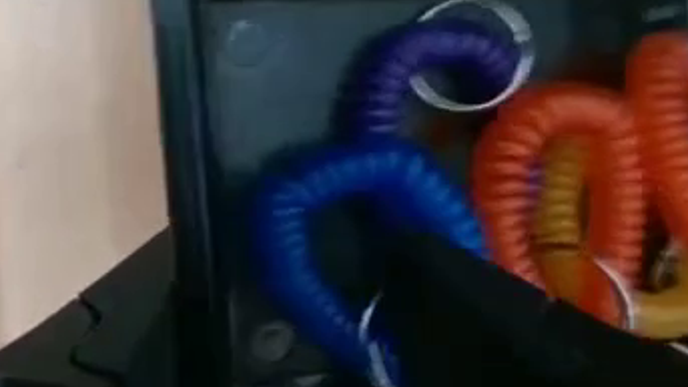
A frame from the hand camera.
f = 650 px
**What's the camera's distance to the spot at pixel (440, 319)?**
8.2 cm

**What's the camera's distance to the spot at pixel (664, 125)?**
19.6 cm

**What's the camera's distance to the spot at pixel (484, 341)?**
7.2 cm

